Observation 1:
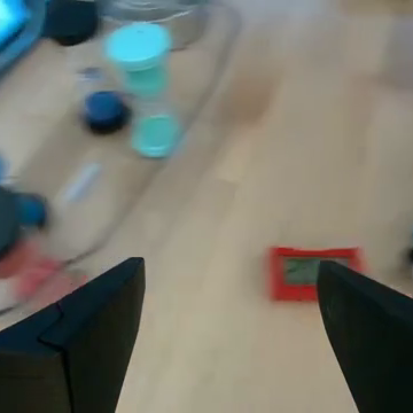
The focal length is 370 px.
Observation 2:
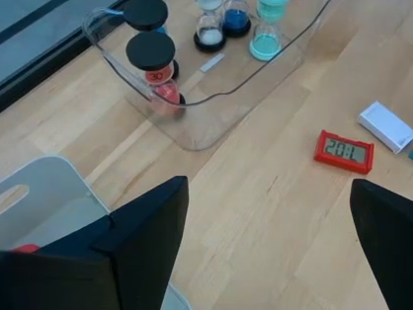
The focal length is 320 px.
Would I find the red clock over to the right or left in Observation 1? right
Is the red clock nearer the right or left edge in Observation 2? right
